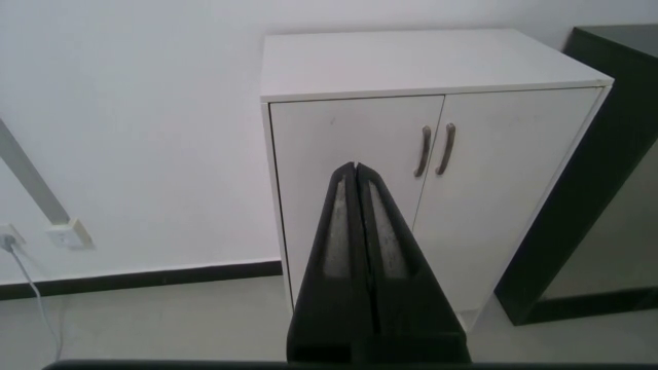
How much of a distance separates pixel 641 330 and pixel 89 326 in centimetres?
185.1

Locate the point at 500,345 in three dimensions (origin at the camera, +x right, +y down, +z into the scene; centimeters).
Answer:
(56.4, 51.4, 109.8)

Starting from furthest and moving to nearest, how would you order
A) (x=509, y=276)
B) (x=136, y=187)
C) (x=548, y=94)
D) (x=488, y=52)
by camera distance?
(x=509, y=276) → (x=136, y=187) → (x=488, y=52) → (x=548, y=94)

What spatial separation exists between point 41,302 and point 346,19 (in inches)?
53.24

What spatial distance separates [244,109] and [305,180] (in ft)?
1.126

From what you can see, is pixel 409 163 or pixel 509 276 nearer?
pixel 409 163

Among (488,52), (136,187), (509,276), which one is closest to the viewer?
(488,52)

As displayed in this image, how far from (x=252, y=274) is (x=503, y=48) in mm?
1034

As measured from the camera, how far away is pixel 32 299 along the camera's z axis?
1.167m

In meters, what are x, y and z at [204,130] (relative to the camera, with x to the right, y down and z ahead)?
(-0.313, -0.150, 0.849)

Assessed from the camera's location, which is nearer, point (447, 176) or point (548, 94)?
point (548, 94)

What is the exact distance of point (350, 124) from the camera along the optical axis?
52.7 centimetres

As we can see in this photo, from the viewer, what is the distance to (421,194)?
0.660 meters

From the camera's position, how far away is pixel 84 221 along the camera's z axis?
3.250 feet

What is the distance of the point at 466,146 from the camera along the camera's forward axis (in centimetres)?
59.4

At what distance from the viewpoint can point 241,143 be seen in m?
0.888

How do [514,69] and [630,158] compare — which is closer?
[514,69]

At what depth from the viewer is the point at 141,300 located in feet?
3.835

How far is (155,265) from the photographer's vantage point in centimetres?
115.7

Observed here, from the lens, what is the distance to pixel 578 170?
81.3 cm

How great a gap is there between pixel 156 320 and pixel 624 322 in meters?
1.601

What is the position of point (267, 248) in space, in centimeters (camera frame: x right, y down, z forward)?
(-21.1, 20.5, 117.6)

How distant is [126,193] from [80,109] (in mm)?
261
